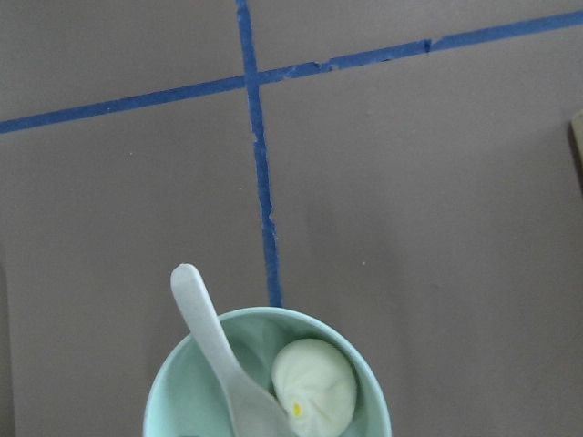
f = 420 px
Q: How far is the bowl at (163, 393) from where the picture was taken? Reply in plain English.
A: Along the camera's viewing axis, the bowl at (163, 393) is 9.7 inches out.
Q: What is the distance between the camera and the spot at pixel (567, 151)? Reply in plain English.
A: The estimated depth of the spot at pixel (567, 151) from the camera is 11.0 inches.
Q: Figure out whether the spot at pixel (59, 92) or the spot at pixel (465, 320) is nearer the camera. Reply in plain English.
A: Weighing the spot at pixel (465, 320) against the spot at pixel (59, 92) for camera distance, the nearer is the spot at pixel (465, 320).
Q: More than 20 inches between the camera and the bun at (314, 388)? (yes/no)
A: No.
